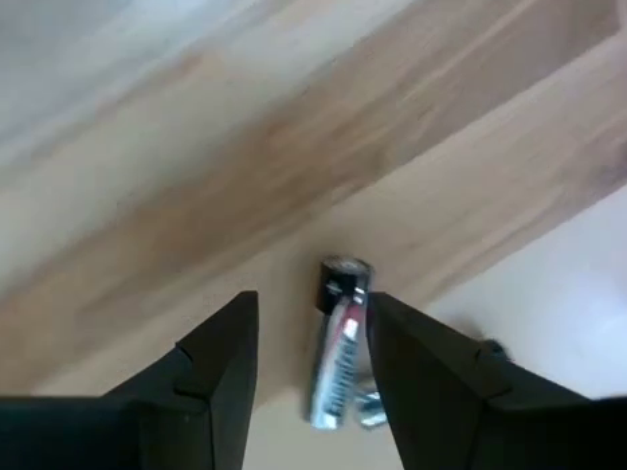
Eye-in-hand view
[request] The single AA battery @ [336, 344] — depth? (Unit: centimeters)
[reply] The depth is 12.7 centimeters.
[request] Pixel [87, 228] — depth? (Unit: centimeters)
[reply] The depth is 10.6 centimeters.
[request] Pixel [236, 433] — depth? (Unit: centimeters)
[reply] The depth is 7.8 centimeters.
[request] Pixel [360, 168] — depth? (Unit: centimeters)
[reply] The depth is 11.9 centimeters.
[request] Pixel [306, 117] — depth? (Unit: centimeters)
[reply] The depth is 11.1 centimeters.
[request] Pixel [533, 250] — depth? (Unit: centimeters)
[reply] The depth is 14.3 centimeters.
